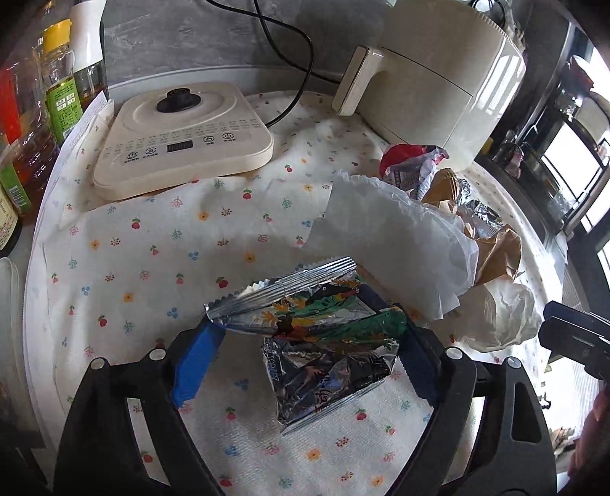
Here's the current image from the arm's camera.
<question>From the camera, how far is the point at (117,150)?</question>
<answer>0.151 metres</answer>
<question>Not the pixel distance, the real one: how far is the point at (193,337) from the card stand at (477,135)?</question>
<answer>not visible</answer>
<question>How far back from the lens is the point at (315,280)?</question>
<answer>0.107 metres</answer>
